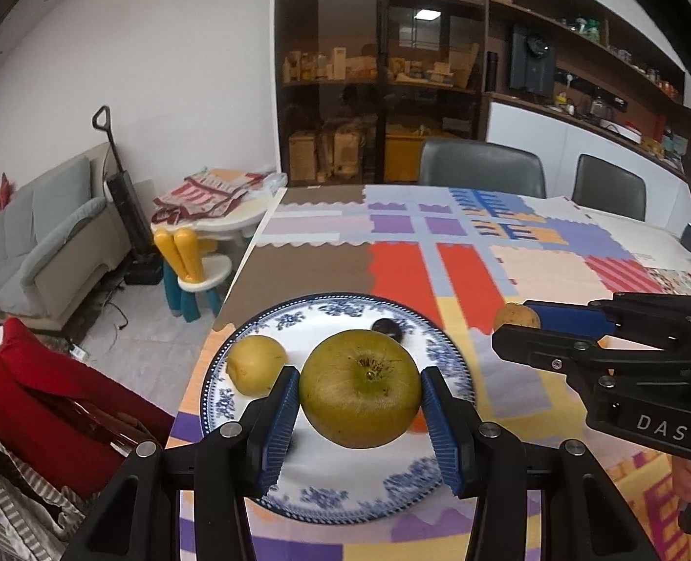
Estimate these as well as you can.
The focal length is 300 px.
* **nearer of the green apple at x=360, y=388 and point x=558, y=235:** The green apple at x=360, y=388.
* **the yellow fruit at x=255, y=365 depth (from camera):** 0.203 m.
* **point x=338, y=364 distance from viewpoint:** 0.106 m.
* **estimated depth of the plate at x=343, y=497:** 0.153 m.
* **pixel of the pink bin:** No pink bin in view.
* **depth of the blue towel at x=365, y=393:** No blue towel visible.
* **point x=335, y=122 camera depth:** 1.216 m.
